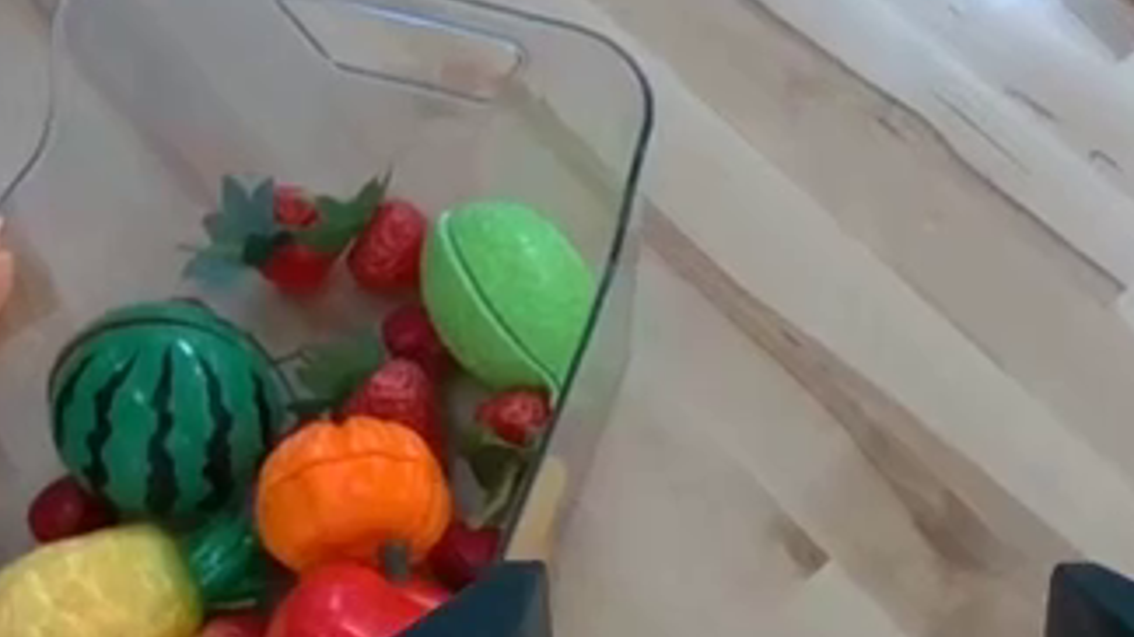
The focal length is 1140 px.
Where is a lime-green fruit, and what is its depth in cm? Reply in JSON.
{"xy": [505, 267], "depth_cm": 34.2}
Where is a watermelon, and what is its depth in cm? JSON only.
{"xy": [173, 407], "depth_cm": 30.7}
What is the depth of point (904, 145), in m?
0.42
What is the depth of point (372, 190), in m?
0.37
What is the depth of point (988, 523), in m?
0.35
